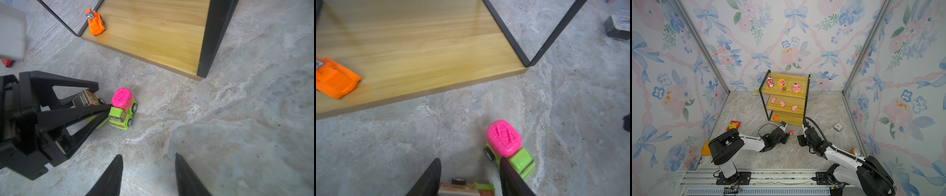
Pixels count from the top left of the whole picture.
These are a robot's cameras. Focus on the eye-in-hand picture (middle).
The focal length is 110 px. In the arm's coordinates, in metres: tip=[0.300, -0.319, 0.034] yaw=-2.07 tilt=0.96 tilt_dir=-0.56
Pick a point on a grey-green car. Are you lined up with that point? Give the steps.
Grey-green car: pixel (486, 187)
Going straight down, the gripper lands at: (467, 163)
Offset right in the image ≈ 0.016 m
Offset up in the image ≈ -0.016 m
Image right, in the arm's axes = (cos(yaw), sin(yaw)) = (cos(-2.07), sin(-2.07)) = (-0.479, -0.878)
Image up, in the arm's axes = (-sin(yaw), cos(yaw)) = (0.878, -0.479)
Move = offset right × image right + offset up × image up = 0.016 × (-0.479, -0.878) + (-0.016) × (0.878, -0.479) = (-0.022, -0.006) m
Goal = tip + move = (0.300, -0.319) + (-0.022, -0.006) = (0.278, -0.325) m
Distance to move = √((-0.022)² + (-0.006)²) = 0.023 m
Lined up (within 0.02 m)? 0.023 ≥ 0.02, so no
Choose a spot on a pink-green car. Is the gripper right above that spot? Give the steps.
Pink-green car: pixel (504, 139)
Going straight down, the gripper lands at: (467, 163)
Offset right in the image ≈ 0.029 m
Offset up in the image ≈ 0.017 m
Image right, in the arm's axes = (cos(yaw), sin(yaw)) = (cos(-2.07), sin(-2.07)) = (-0.479, -0.878)
Image up, in the arm's axes = (-sin(yaw), cos(yaw)) = (0.878, -0.479)
Move = offset right × image right + offset up × image up = 0.029 × (-0.479, -0.878) + 0.017 × (0.878, -0.479) = (0.001, -0.034) m
Goal = tip + move = (0.300, -0.319) + (0.001, -0.034) = (0.301, -0.353) m
Distance to move = √(0.001² + (-0.034)²) = 0.034 m
Lined up (within 0.02 m)? 0.034 ≥ 0.02, so no
